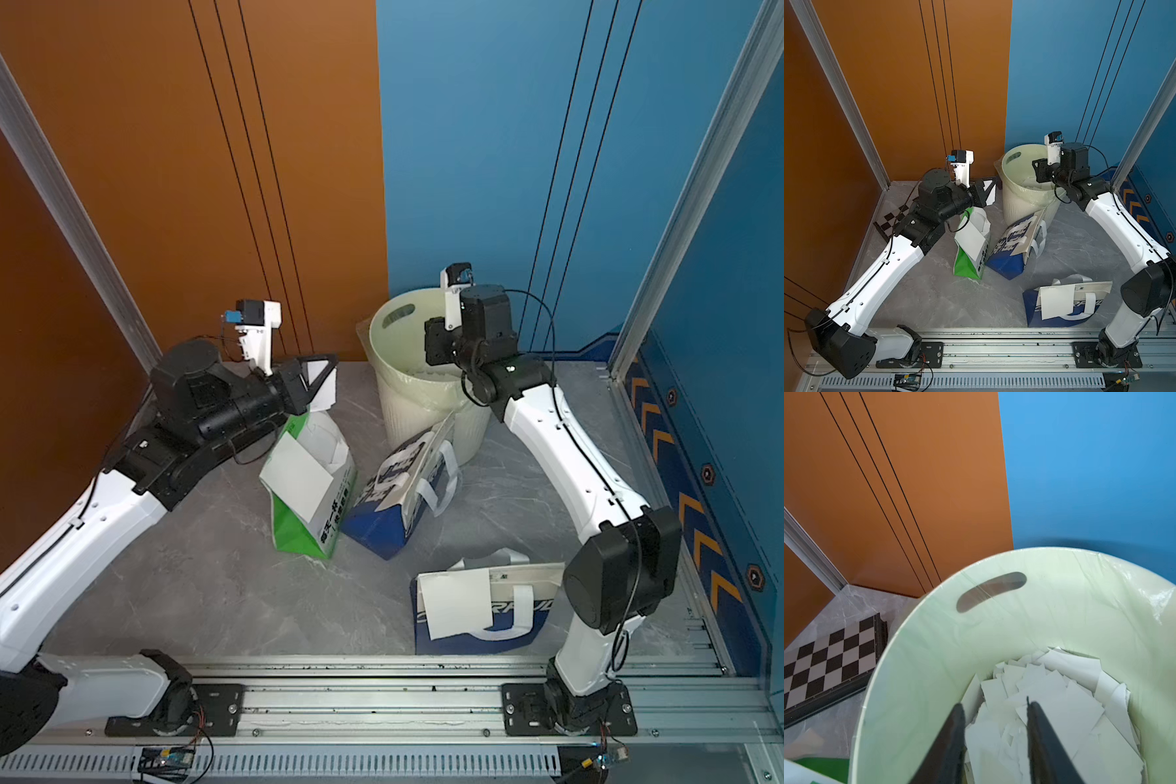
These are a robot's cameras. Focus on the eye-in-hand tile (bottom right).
Input: Looking at the image, how far left or right of the fingertips is the pale green lined bin near (926, 634)?
Output: 7.2 cm left
Input: If the end effector travels 20 cm straight along where it's pointed, does it stop short of the pale green lined bin near (926, 634)? Reply YES or NO.
Output: NO
